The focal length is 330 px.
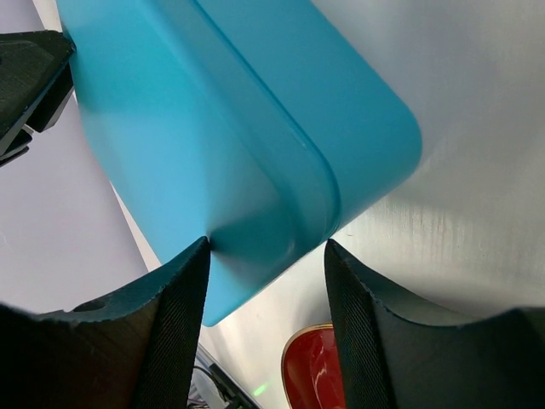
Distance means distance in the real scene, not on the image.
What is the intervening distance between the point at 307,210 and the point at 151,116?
0.280ft

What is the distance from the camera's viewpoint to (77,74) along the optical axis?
195 mm

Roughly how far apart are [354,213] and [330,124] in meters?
0.030

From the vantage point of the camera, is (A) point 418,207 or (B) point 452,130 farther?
(A) point 418,207

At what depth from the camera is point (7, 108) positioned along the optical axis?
17.9 cm

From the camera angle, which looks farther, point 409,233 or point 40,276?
point 40,276

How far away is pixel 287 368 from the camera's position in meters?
0.263

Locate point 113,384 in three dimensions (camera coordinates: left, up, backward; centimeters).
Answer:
(3.1, -3.5, -6.3)

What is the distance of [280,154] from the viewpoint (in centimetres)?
9.6

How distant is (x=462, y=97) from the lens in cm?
11.1

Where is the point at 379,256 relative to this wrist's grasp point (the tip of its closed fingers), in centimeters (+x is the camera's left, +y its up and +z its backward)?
(-5.7, -0.9, -2.3)

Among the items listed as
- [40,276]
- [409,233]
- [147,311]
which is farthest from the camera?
[40,276]

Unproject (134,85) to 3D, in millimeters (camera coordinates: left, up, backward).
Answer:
(60, 50, -141)

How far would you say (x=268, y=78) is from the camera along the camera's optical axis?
10.5 centimetres

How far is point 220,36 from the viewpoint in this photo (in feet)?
0.352

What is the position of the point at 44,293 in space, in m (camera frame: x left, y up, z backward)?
(0.393, -0.153, -0.566)

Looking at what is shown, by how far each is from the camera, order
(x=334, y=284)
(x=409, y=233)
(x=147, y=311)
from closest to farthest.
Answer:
1. (x=147, y=311)
2. (x=334, y=284)
3. (x=409, y=233)

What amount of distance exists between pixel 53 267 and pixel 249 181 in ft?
1.979

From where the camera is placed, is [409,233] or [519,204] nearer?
[519,204]

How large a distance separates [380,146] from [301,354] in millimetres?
201

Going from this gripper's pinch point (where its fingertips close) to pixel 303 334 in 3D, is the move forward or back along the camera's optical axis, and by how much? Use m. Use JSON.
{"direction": "forward", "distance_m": 0.068}

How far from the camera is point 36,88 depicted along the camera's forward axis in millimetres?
179

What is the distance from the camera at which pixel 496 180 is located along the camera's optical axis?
0.114 m

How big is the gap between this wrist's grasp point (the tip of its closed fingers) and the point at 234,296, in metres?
0.028

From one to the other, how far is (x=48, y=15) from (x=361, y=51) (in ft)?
1.564

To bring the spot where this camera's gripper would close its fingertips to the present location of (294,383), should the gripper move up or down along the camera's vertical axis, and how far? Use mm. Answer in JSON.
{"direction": "down", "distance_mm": 132}

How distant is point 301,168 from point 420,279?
0.100 m
